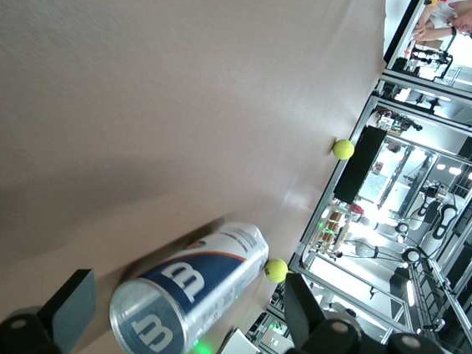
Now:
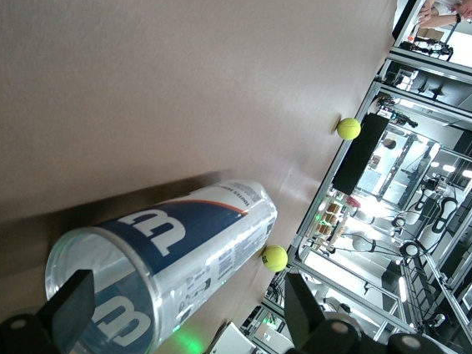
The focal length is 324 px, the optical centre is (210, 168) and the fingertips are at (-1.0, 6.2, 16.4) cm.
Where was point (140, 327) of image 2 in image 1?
[166, 338]
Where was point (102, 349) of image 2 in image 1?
[144, 353]
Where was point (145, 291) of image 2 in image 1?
[177, 318]
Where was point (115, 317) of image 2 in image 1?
[149, 330]
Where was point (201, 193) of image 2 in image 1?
[212, 241]
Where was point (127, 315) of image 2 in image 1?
[157, 329]
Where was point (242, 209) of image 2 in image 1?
[242, 256]
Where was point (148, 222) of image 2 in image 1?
[180, 275]
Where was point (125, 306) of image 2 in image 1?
[155, 322]
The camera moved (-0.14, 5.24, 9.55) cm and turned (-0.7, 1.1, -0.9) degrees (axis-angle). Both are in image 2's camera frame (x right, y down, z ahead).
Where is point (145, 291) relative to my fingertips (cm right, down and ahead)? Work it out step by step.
In image 1: (177, 318)
Lens distortion: small
With the camera's turn undone = (177, 318) rotated by (0.7, -1.1, 0.9) degrees = (169, 313)
Parallax in x = 169 − 145 = 24 px
Pixels from centre = 169 − 210 = -41 px
Depth = (focal length × move right − pixels from centre × move ahead) ÷ parallax = (324 × (-0.14) − (-41) × 9.55) ÷ 24 = (-45.36 − (-391.55)) ÷ 24 = 346.19 ÷ 24 = 14.4 cm
Right of the camera = (x − centre x) × depth ÷ focal length = (145 − 210) × 14.4 ÷ 324 = -2.9 cm
Down from the camera = (y − centre y) × depth ÷ focal length = (291 − 168) × 14.4 ÷ 324 = 5.5 cm
Offset = (right, down, depth) − fingertips = (-2.9, 5.5, 14.4) − (-1.0, 6.2, 16.4) = (-1.9, -0.7, -2.0) cm
Between the fingers? yes
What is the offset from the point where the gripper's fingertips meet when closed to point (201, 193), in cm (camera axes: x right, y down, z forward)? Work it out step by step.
In image 1: (212, 241)
Lens distortion: small
With the camera's turn undone = (212, 241) rotated by (0.7, -1.1, 0.9) degrees = (205, 237)
Parallax in y = 237 − 193 = 44 px
Pixels from centre = 237 − 168 = 69 px
Depth = (focal length × move down − pixels from centre × move ahead) ÷ parallax = (324 × 5.24 − 69 × 9.55) ÷ 44 = (1697.76 − 658.95) ÷ 44 = 1038.81 ÷ 44 = 23.6 cm
Right of the camera = (x − centre x) × depth ÷ focal length = (201 − 210) × 23.6 ÷ 324 = -0.7 cm
Down from the camera = (y − centre y) × depth ÷ focal length = (193 − 168) × 23.6 ÷ 324 = 1.8 cm
Offset = (right, down, depth) − fingertips = (-0.7, 1.8, 23.6) − (-1.0, 6.2, 16.4) = (0.3, -4.4, 7.2) cm
Between the fingers? no
